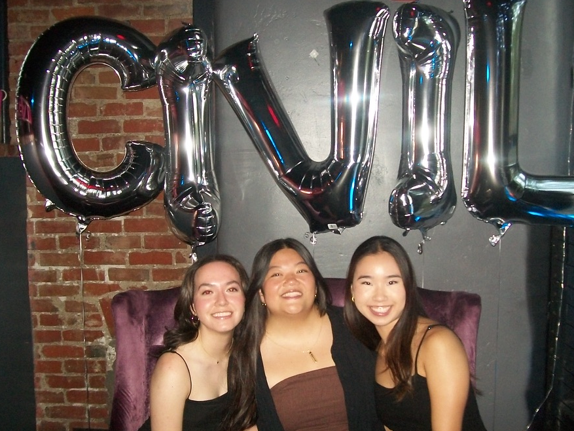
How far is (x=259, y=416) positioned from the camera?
161 centimetres

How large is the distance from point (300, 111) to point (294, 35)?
0.34 metres

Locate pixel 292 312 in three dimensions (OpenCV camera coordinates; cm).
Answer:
(2, 33, 162)

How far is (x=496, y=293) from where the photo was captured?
2230 millimetres

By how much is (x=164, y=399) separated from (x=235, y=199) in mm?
1022

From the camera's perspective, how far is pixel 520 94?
2.16 m

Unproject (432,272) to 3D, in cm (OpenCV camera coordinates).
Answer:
(69, 27, 225)

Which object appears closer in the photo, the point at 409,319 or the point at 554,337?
the point at 409,319

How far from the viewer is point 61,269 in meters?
2.42

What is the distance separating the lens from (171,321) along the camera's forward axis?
1.94m

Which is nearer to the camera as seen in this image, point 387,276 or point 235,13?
point 387,276

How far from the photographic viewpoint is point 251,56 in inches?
70.0

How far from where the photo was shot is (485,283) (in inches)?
87.9

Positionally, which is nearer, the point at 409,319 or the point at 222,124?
the point at 409,319

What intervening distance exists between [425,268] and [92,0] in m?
2.00

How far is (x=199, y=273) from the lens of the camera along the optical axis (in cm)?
169

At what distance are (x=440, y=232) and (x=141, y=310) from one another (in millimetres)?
1371

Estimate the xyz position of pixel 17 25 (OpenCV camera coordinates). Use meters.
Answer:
(-1.27, -0.90, 2.32)

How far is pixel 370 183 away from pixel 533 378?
47.8 inches

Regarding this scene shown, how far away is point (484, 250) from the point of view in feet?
7.28

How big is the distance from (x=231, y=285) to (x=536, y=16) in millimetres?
1774
